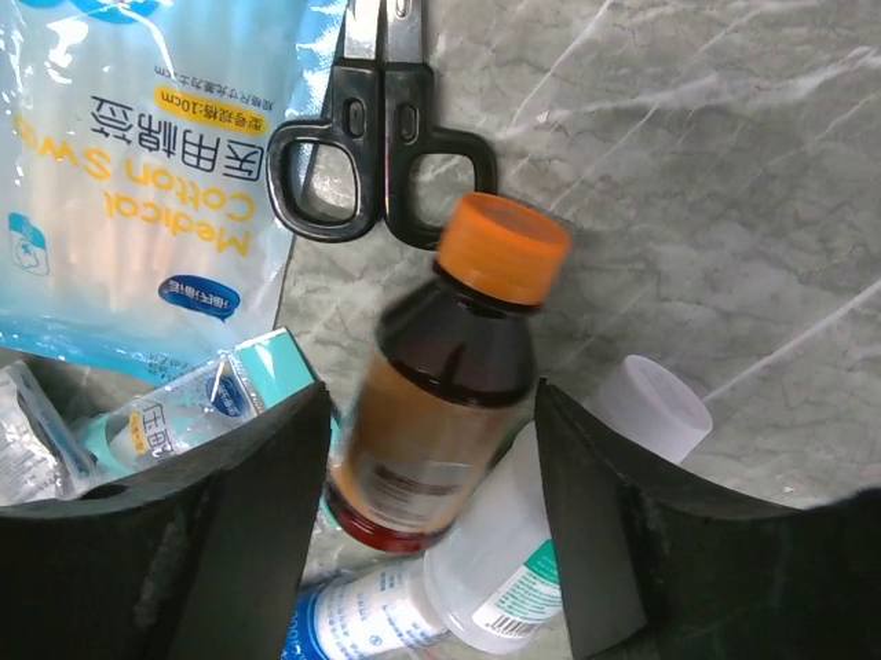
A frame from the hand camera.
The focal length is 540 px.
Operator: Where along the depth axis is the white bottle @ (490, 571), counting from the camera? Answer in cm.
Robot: 15.8 centimeters
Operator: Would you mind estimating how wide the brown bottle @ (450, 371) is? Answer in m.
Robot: 0.038 meters
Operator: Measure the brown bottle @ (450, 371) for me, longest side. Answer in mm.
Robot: 101 millimeters
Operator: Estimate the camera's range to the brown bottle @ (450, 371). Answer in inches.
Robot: 5.0 inches
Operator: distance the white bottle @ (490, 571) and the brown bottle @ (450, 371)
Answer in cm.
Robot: 6.9 centimeters
